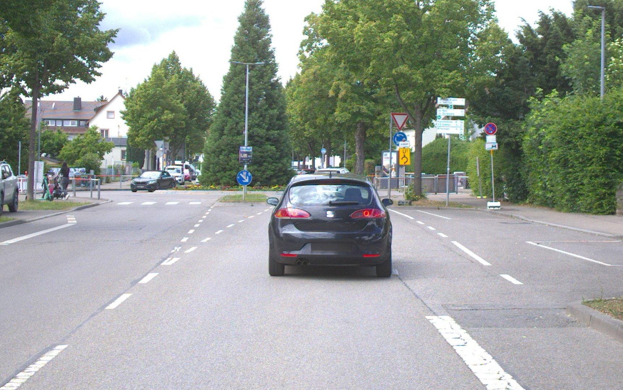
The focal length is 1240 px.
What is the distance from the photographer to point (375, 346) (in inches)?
424

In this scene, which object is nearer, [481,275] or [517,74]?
[481,275]

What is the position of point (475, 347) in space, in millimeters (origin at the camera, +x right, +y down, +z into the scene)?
(1415, 1306, 10743)

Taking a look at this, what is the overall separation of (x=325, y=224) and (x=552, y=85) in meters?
31.6

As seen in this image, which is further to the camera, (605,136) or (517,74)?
(517,74)

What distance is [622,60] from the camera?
44.6m

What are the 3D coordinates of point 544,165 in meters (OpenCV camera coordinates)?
(8.16, -1.01, 43.45)

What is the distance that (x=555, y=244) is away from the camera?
2504 centimetres

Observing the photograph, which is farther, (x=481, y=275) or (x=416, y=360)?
(x=481, y=275)

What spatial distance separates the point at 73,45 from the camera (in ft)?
147

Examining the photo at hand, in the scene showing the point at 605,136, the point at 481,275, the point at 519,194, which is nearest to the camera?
the point at 481,275

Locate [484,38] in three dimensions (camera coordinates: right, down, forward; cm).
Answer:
(667, -598, 4786)

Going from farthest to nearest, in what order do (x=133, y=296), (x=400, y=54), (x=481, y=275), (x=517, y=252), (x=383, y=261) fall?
(x=400, y=54)
(x=517, y=252)
(x=481, y=275)
(x=383, y=261)
(x=133, y=296)

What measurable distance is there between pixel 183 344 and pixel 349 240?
19.1 feet

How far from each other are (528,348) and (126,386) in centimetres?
374

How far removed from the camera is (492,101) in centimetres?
4680

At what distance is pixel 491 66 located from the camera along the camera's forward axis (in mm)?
46676

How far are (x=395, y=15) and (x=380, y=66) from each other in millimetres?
2082

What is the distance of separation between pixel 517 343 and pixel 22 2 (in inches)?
871

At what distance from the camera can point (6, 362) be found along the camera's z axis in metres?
9.74

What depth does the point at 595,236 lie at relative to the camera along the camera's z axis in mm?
27579

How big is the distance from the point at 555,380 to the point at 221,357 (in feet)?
8.84

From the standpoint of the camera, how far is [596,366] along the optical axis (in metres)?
9.82
